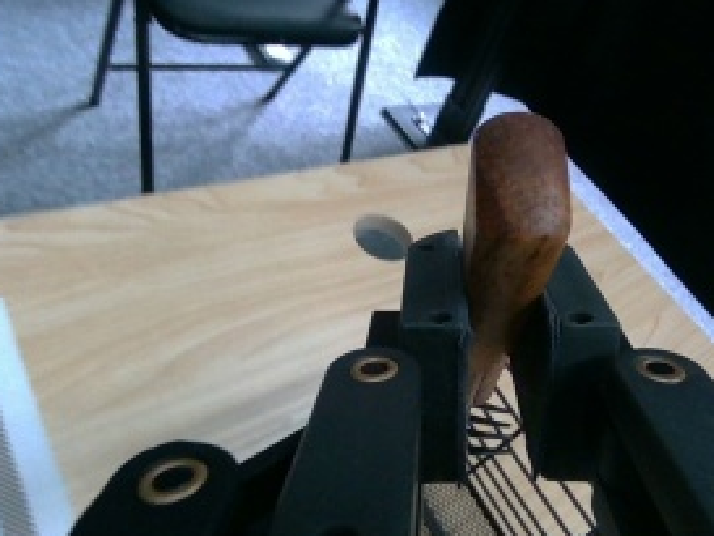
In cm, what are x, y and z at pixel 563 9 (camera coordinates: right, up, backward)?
(52.0, 65.4, -136.1)

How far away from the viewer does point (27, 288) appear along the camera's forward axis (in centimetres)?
34.3

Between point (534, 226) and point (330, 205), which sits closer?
point (534, 226)

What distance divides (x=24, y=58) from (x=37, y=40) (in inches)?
3.15

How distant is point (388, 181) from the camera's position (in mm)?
499

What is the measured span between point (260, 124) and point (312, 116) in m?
0.153

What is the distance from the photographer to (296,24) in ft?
3.174

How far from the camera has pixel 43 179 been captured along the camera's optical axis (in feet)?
3.748

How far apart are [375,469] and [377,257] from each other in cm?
38.4

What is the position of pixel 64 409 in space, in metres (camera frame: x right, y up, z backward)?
(-0.146, -0.071, -0.306)

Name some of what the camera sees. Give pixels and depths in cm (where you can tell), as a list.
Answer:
- brown wooden handle [511, 228]: 7.1 cm
- rack [519, 469]

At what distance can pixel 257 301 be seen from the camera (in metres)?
0.381

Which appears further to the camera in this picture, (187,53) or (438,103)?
(438,103)

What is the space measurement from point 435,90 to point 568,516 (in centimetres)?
161.8

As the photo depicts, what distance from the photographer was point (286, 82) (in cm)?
155.8

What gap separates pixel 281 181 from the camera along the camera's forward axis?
45.9 cm

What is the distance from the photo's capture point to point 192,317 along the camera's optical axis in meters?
0.360

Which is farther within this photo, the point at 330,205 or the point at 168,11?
the point at 168,11
